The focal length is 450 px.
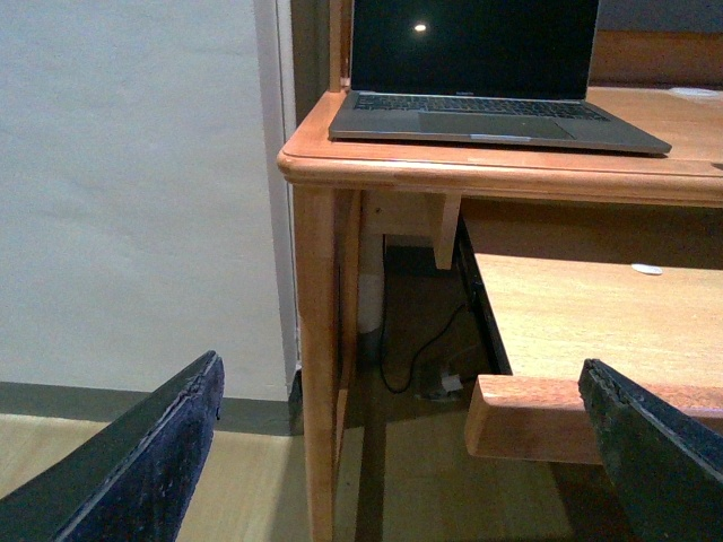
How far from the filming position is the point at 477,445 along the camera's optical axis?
246 millimetres

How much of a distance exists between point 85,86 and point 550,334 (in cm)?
67.3

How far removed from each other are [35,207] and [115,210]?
0.435 feet

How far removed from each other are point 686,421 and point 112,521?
9.4 centimetres

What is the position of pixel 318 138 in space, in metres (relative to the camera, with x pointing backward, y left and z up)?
(-0.401, 0.038, 0.124)

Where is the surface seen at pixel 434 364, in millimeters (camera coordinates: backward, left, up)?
(-1218, -198, -234)

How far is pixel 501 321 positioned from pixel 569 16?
0.43 meters

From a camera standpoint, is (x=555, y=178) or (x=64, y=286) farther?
(x=64, y=286)

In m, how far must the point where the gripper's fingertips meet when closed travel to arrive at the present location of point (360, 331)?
1.01

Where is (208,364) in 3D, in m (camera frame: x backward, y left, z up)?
(-0.092, 0.031, -0.018)

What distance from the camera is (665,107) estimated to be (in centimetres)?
59.8

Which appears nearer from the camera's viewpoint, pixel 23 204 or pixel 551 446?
pixel 551 446

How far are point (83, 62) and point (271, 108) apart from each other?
0.836ft

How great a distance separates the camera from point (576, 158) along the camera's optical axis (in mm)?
379

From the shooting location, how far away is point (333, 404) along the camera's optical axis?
0.56 m

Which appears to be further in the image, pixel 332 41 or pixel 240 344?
pixel 240 344

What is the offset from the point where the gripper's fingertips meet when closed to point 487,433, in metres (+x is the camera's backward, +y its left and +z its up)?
(-0.138, -0.059, -0.062)

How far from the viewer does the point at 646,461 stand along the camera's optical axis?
81 mm

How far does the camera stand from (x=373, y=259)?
3.268ft

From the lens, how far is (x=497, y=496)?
35.20 inches

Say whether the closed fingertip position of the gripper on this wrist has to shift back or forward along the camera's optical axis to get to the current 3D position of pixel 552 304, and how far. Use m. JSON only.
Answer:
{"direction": "forward", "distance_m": 0.233}

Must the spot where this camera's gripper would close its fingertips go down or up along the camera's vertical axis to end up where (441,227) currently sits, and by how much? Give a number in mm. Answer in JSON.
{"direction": "up", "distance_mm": 66}

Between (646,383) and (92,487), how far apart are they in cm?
29.5

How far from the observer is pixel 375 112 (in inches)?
17.98

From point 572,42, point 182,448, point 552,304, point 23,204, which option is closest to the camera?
point 182,448

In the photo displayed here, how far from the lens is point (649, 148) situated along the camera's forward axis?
38.5 centimetres

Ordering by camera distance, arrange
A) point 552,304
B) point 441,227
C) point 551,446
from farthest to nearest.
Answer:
point 441,227 → point 552,304 → point 551,446
